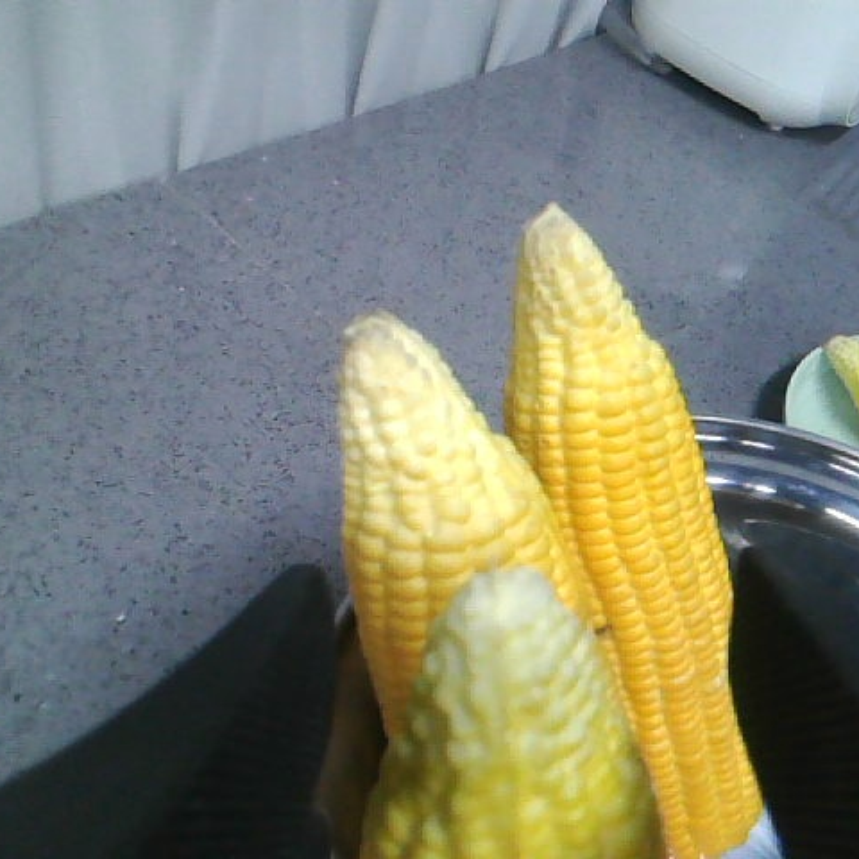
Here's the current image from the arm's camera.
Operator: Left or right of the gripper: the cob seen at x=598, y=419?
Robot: Right, no doubt.
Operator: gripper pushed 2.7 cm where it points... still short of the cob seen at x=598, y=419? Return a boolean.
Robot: True
